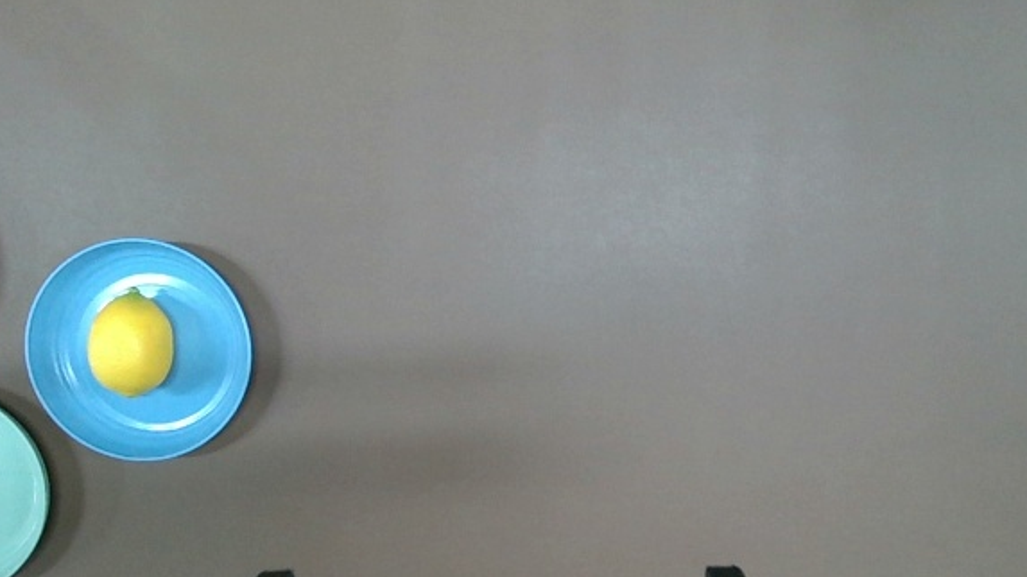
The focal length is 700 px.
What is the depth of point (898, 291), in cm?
63.5
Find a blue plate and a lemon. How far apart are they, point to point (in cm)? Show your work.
Blue plate: pixel (160, 425), depth ≈ 62.2 cm
Lemon: pixel (133, 335), depth ≈ 56.7 cm
Gap across the image ≈ 8.2 cm
Depth gap = 62.2 − 56.7 = 5.5 cm
Distance = √(gap across the image² + depth gap²) = √(8.2² + 5.5²) = 9.9 cm
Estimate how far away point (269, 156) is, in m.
0.62
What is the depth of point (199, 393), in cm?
62.1
